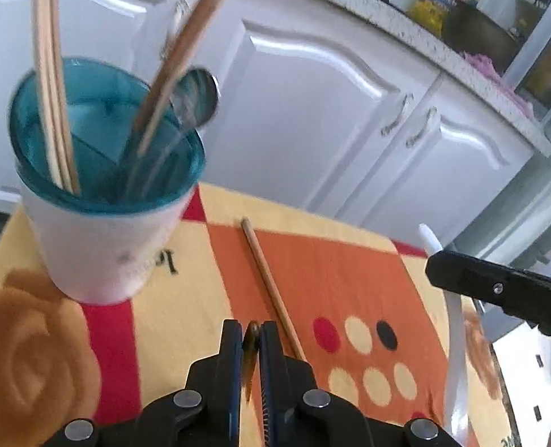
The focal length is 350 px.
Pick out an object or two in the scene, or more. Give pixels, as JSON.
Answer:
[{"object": "little bronze fork", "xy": [251, 361]}]

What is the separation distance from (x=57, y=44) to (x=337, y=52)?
0.487 metres

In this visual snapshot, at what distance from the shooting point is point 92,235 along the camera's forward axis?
0.532 feet

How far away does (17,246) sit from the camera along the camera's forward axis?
0.743ft

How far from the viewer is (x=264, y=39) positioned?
516 mm

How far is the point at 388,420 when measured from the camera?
26.8 cm

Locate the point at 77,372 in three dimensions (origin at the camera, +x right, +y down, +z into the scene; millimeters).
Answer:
(-131, 98, 190)

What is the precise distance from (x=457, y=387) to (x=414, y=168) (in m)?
0.688

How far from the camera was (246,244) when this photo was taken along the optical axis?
34.1 cm

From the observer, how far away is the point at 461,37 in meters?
0.725

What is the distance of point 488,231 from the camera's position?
944 mm

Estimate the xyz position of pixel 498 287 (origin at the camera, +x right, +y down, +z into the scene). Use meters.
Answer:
(0.106, 0.028, 0.138)

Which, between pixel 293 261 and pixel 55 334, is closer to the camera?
pixel 55 334

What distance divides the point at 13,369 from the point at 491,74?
0.973 m

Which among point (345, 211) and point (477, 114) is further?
point (345, 211)

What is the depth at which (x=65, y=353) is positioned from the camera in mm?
194

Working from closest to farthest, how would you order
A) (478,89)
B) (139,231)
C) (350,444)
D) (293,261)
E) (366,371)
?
1. (350,444)
2. (139,231)
3. (366,371)
4. (293,261)
5. (478,89)

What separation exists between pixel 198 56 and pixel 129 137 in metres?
0.362
